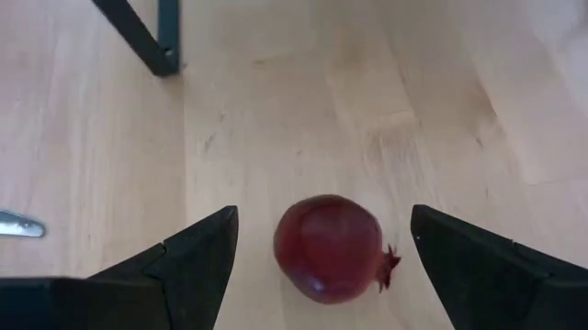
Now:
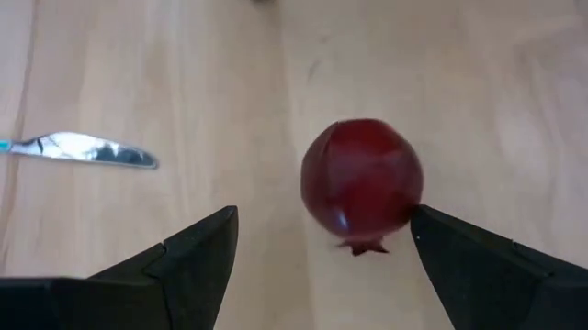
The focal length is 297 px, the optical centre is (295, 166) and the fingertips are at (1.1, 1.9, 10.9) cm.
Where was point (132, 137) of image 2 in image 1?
[22, 205]
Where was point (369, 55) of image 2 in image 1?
[260, 131]
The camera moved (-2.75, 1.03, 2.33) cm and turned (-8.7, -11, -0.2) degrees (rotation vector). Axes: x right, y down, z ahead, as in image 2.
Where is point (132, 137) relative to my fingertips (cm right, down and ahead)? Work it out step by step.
Same point in image 1: (22, 205)
Lens distortion: small, but the parallax is too slight for a reliable depth
Estimated depth ≈ 18.0 cm
Right of the camera = (x - centre x) · depth / focal length = (132 - 295) · 18.0 / 297 = -9.9 cm
Down from the camera = (y - centre y) · depth / focal length = (137 - 166) · 18.0 / 297 = -1.8 cm
From the fingertips = (right, down, depth) - fingertips = (-9.9, -1.8, 18.0) - (1.1, 1.9, 10.9) = (-11.0, -3.7, 7.1) cm
Would closing now pinch that exact spot? no
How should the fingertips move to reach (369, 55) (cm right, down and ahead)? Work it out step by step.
Same point in image 1: (260, 131)
Lens distortion: small
Without the rotation = (260, 131) rotated by (8.7, 11, 0.2) degrees = (317, 84)
Shift in x = 317 - 369 = -52 px
Pixels from centre = 317 - 295 = 22 px
Depth = (focal length · move right - pixels from centre · move ahead) / shift = (297 · (-2.75) - 22 · 2.33) / (-52) = (-816.75 - 51.26) / (-52) = -868.01 / (-52) = 16.7 cm
Right of the camera = (x - centre x) · depth / focal length = (369 - 295) · 16.7 / 297 = 4.2 cm
Down from the camera = (y - centre y) · depth / focal length = (55 - 166) · 16.7 / 297 = -6.2 cm
From the fingertips = (right, down, depth) - fingertips = (4.2, -6.2, 16.7) - (1.1, 1.9, 10.9) = (3.1, -8.1, 5.8) cm
Would closing now pinch that exact spot? no
